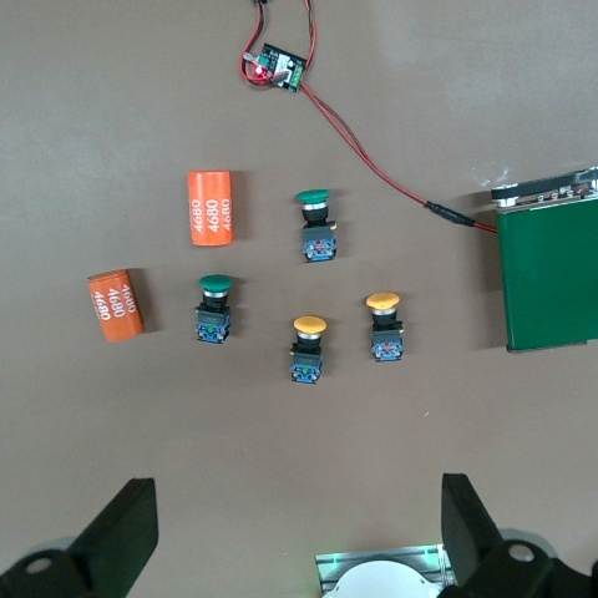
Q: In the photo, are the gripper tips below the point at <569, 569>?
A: No.
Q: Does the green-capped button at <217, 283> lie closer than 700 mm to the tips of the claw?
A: Yes.
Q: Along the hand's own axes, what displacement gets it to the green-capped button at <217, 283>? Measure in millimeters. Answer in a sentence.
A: The hand-frame displacement from the fingertips to the green-capped button at <217, 283> is 127 mm to the left, 51 mm up and 412 mm forward.
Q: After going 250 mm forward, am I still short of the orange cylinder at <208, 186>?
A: Yes.
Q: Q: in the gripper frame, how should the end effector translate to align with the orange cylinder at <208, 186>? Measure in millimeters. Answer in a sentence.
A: I'd say 125 mm to the left and 158 mm up.
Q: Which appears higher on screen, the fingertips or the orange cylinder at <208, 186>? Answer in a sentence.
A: In the picture, the orange cylinder at <208, 186> appears higher than the fingertips.
